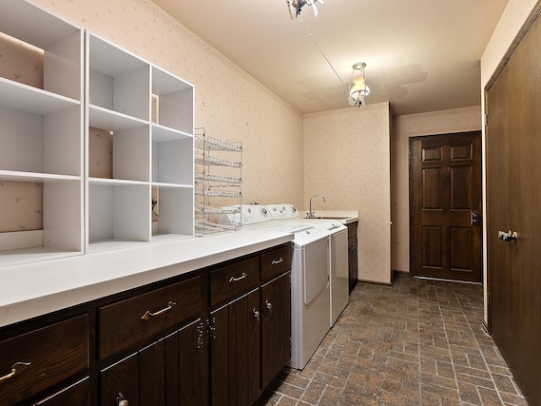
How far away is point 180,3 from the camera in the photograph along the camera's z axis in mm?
1885

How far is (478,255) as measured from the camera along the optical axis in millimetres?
3967

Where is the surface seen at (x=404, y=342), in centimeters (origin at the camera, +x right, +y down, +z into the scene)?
(110, 115, 229)

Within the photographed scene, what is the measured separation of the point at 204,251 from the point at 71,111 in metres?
0.83

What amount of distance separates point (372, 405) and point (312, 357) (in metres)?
0.57

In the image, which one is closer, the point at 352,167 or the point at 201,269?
the point at 201,269

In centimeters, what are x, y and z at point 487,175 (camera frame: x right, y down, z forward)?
(182, -23, 234)

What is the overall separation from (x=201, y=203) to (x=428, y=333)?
226 centimetres

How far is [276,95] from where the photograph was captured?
142 inches

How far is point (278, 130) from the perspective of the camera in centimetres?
367

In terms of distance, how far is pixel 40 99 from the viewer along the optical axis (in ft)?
3.71

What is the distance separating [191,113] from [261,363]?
1.55m

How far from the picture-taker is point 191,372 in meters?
1.08

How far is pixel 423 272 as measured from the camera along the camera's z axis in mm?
4310

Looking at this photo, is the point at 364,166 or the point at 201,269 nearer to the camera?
the point at 201,269

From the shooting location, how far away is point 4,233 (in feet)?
3.93

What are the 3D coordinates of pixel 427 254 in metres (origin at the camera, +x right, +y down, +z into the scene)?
(2.42, 0.79, 4.31)

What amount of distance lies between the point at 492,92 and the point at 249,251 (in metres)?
2.34

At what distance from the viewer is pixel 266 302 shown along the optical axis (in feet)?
5.25

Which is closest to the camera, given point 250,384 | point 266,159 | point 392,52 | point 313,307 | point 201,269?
point 201,269

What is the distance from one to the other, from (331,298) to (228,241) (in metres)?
1.42

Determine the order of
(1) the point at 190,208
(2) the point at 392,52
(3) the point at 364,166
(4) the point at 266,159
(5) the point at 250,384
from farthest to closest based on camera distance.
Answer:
(3) the point at 364,166 → (4) the point at 266,159 → (2) the point at 392,52 → (1) the point at 190,208 → (5) the point at 250,384

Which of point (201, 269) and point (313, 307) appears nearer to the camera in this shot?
point (201, 269)
